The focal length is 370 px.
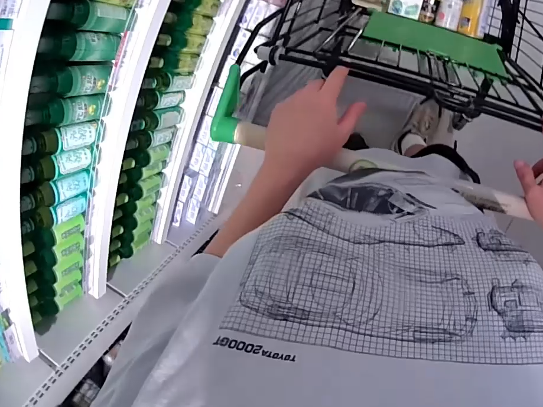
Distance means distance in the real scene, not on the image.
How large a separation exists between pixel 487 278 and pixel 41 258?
755 mm

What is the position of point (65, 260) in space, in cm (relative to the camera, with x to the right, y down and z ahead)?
(-44.2, 13.0, 67.3)

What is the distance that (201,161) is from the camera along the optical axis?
122.7 cm

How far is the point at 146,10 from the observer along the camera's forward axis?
0.54 m

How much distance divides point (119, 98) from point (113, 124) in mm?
53

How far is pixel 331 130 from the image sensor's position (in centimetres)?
36.4

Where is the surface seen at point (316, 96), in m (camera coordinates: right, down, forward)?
(0.045, -0.112, 0.367)

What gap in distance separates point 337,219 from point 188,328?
0.454 ft

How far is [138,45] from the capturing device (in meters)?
0.58

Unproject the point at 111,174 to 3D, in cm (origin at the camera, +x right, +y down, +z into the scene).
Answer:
(-33.1, -4.8, 69.4)

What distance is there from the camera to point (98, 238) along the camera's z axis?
76.8 cm

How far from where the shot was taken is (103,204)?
723mm

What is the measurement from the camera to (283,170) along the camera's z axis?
1.218 ft

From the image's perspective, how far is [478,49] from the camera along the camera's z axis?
549 millimetres

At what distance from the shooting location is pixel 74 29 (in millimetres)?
456

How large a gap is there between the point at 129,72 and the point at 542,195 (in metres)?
0.67
